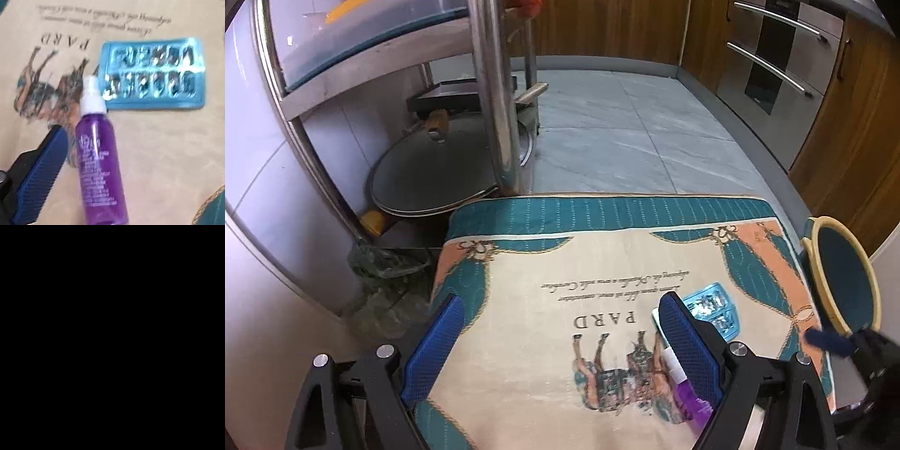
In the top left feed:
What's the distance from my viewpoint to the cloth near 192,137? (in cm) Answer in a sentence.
The z-distance from the camera to the cloth near 192,137 is 19.6 cm.
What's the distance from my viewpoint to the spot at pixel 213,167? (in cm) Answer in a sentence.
The z-distance from the camera to the spot at pixel 213,167 is 18.4 cm.
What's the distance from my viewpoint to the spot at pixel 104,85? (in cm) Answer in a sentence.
The z-distance from the camera to the spot at pixel 104,85 is 22.0 cm.
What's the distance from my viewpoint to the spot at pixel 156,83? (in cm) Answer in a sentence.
The z-distance from the camera to the spot at pixel 156,83 is 20.9 cm.
